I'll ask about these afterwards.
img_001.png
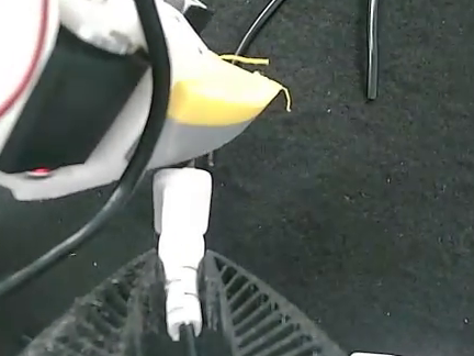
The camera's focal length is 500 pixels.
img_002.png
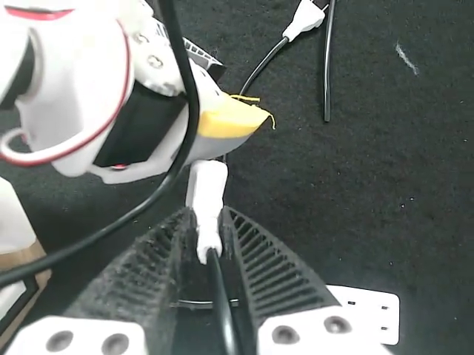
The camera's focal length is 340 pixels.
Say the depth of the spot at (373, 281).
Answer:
Around 23.0 centimetres.
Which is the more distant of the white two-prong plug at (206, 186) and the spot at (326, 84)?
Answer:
The spot at (326, 84).
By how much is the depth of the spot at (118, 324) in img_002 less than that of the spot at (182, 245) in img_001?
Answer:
5.6 centimetres.
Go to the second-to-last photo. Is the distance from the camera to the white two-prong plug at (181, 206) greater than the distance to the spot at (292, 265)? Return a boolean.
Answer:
False
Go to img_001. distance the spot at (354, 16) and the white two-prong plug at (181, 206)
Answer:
Around 17.5 centimetres.
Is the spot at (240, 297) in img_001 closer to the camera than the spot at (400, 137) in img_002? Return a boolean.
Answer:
True
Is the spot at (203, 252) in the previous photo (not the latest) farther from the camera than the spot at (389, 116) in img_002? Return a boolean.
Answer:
False
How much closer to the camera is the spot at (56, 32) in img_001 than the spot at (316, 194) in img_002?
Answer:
16.3 centimetres.
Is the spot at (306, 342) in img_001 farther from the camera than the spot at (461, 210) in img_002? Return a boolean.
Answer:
False
